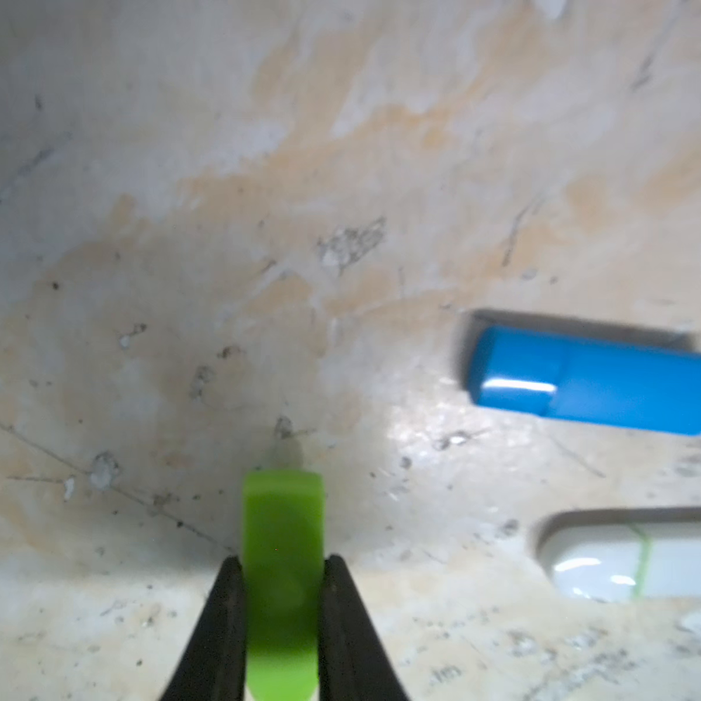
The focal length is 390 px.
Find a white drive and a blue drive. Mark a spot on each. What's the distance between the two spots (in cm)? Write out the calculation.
White drive: pixel (669, 568), depth ≈ 9.5 cm
Blue drive: pixel (600, 380), depth ≈ 8.1 cm
Offset in the image plane ≈ 5.2 cm
Depth offset = 9.5 − 8.1 = 1.4 cm
Straight-line distance = √(offset in the image plane² + depth offset²) = √(5.2² + 1.4²) = 5.4 cm
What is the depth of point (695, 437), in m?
0.093
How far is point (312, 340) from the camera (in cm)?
8.8
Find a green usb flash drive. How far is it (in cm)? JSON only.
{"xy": [283, 533], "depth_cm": 7.8}
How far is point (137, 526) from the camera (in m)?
0.101
